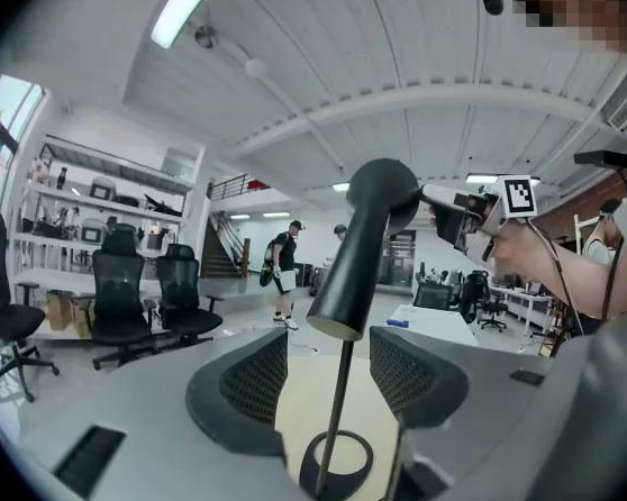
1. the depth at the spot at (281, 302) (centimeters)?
284.2cm
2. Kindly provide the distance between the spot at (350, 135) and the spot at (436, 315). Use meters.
2.365m
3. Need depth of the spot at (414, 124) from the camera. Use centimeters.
150.8cm
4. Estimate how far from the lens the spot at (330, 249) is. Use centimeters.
484.7cm
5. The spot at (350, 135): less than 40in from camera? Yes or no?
no
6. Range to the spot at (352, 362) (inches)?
25.0in
